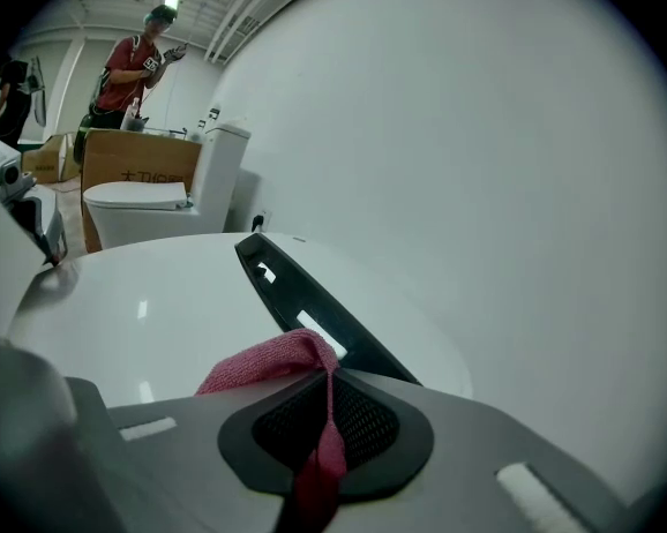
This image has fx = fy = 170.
Report the depth value at the spot at pixel (301, 215). Answer: 50.6 centimeters
Report the depth value at the spot at pixel (461, 193). Answer: 25.8 centimeters
Report the depth value at the spot at pixel (286, 187). Answer: 55.2 centimeters
Report the depth value at the spot at pixel (274, 218). Answer: 59.5 centimeters
Report the depth value at the spot at pixel (211, 367). Answer: 9.0 centimeters
